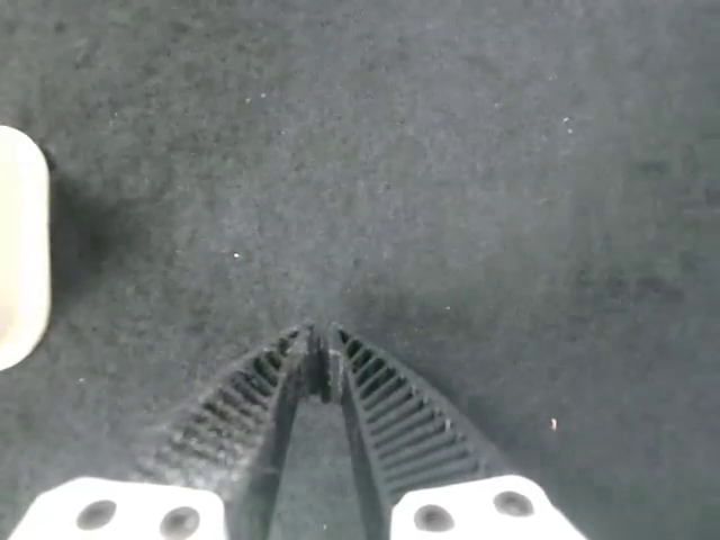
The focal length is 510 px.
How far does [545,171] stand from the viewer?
136 mm

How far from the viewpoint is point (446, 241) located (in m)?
0.14

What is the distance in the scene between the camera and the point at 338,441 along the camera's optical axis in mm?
132

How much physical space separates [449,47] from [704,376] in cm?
10.8

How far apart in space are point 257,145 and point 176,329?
57 millimetres

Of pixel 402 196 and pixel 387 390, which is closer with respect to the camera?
pixel 387 390

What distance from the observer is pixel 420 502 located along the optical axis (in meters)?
0.07

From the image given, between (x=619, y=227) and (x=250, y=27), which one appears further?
(x=250, y=27)

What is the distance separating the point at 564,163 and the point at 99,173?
0.435 ft

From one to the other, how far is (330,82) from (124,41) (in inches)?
2.61

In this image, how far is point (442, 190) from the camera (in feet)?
0.46

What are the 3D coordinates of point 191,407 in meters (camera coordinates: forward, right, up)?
(0.093, -0.029, -0.027)

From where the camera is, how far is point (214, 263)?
0.14m

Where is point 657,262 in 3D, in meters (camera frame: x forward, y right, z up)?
(0.130, 0.077, 0.000)

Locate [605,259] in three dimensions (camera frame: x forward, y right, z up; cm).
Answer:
(13.2, 6.4, 0.0)

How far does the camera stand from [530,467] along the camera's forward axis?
0.413 feet

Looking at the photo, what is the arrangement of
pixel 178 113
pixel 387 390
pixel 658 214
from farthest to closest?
pixel 178 113
pixel 658 214
pixel 387 390

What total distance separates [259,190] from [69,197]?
0.06 metres

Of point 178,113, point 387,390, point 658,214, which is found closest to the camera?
point 387,390

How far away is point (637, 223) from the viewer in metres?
0.13

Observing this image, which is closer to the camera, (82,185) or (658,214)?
(658,214)

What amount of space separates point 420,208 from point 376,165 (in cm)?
1.7

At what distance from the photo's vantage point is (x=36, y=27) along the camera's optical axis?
0.16 metres
